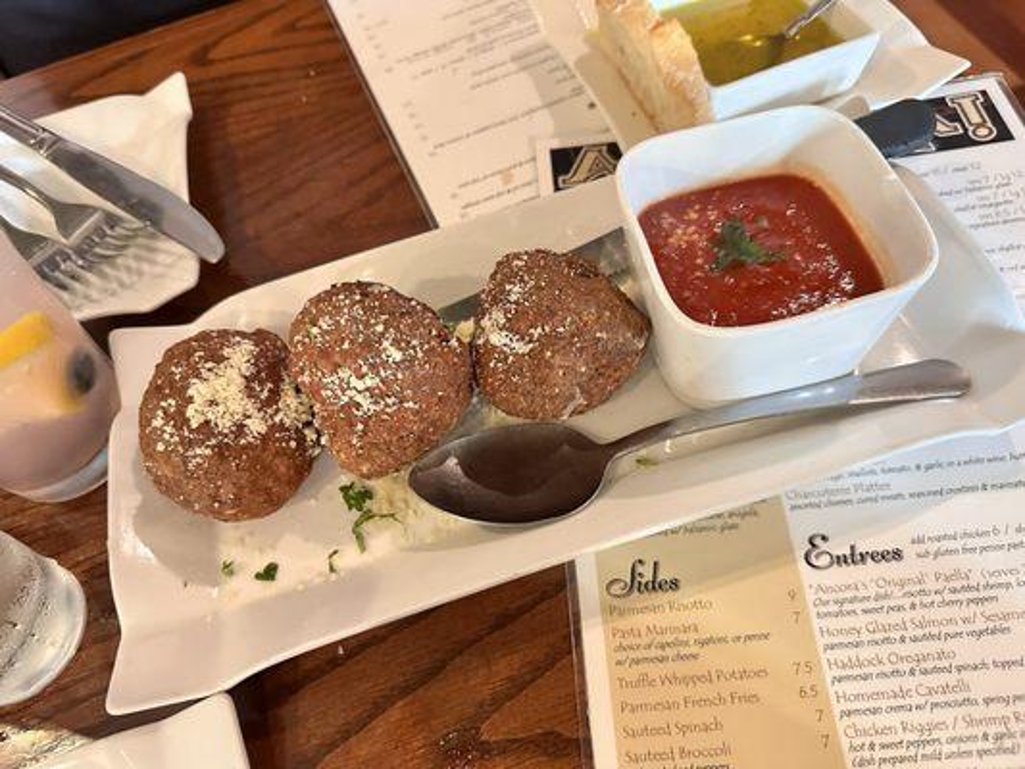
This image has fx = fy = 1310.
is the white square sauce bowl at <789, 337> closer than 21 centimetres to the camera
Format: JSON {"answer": false}
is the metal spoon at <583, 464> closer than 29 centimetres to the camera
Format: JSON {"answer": false}
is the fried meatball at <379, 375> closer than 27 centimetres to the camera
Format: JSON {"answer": false}
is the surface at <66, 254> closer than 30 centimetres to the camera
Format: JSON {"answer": false}
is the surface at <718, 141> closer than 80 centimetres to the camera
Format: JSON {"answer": true}
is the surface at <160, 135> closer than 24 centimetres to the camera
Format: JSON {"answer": false}
